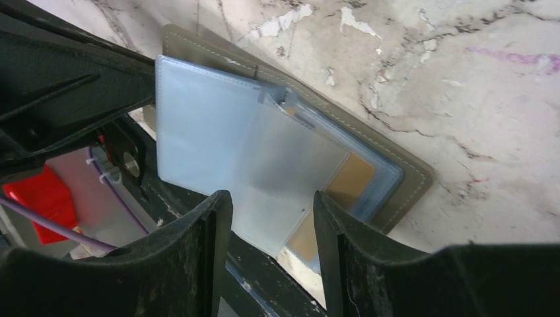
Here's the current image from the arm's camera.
**Question:** What's the camera depth reading for the spot at <255, 108>?
[A] 520 mm
[B] 221 mm
[C] 144 mm
[D] 339 mm
**Answer:** [C]

**Question:** depth from camera for the spot at <304, 198>
[A] 83 mm
[B] 156 mm
**Answer:** [B]

**Question:** how far away is the spot at <226, 119> from the camera in this shot
[A] 54 mm
[B] 151 mm
[C] 76 mm
[D] 107 mm
**Answer:** [B]

**Question:** How far away does the spot at <187, 253> sit from the point where this was shot?
[A] 81 mm
[B] 134 mm
[C] 49 mm
**Answer:** [A]

**Question:** Compute the depth of the spot at <45, 191> in camera coordinates.
[A] 588 mm
[B] 400 mm
**Answer:** [A]

